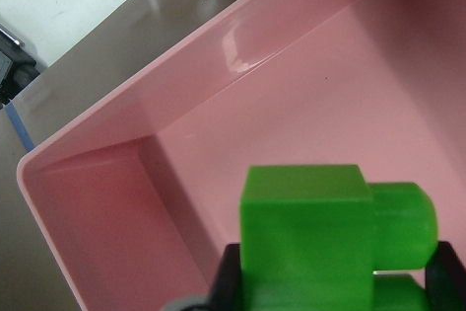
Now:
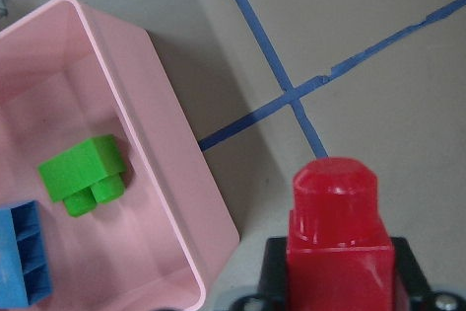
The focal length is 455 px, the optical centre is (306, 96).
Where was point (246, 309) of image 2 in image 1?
on the gripper
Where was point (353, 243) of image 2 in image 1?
moved
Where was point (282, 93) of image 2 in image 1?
out of view
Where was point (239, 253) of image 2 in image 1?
out of view
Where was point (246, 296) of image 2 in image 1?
on the gripper
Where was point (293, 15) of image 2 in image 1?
out of view
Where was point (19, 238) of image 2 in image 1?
hidden
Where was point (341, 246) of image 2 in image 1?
moved
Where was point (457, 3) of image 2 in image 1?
out of view
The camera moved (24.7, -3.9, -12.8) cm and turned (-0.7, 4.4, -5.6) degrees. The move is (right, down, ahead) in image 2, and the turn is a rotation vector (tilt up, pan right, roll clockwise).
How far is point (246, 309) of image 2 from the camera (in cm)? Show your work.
Match in image 1: it moves with the camera, so can't triangulate
Estimated depth ≈ 11.1 cm
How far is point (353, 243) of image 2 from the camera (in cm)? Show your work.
Match in image 1: it moved, so can't triangulate
Estimated depth ≈ 13.2 cm
